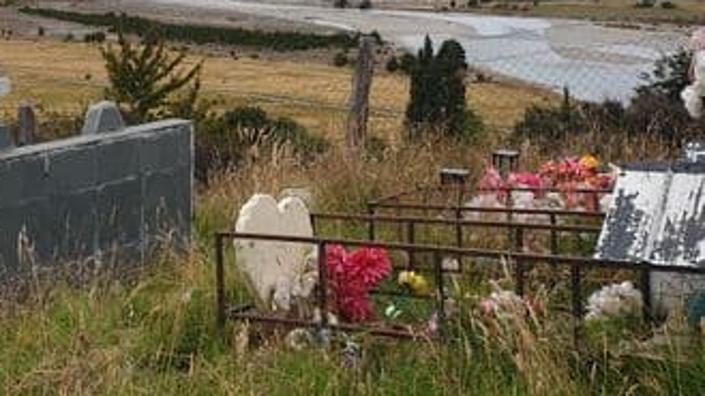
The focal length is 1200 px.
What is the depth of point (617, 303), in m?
5.195
